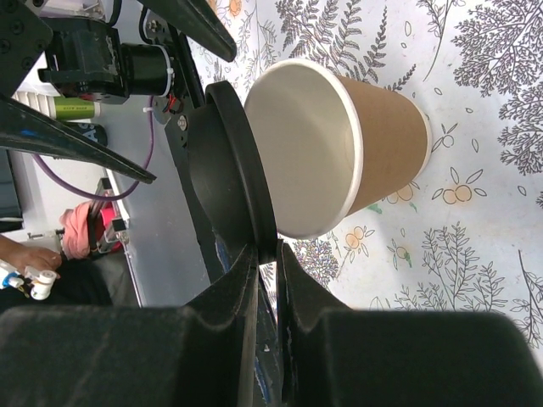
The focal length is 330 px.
(1) What's the camera depth reading for pixel column 450, row 153? (Unit: meters) Number only.
Solution: 0.194
(2) What is the distance between the camera and pixel column 277, row 69? (Unit: meters) Number only.
Solution: 0.162
(3) Would you say pixel column 82, row 90 sits under 0.77 meters away from the camera? Write 1 for yes and 0 for no.
Solution: 1
(4) Is pixel column 158, row 80 less than 0.6 meters from the camera? Write 1 for yes and 0 for no.
Solution: 1
(5) Guess how far pixel column 429, row 55 is from the lens. (Unit: meters) Number only.
Solution: 0.193
(6) Depth to pixel column 370, row 248, please. (Unit: meters) Number only.
Solution: 0.250
(7) What's the distance to pixel column 77, row 128 from the camera position? (Unit: meters) Number only.
Solution: 0.745
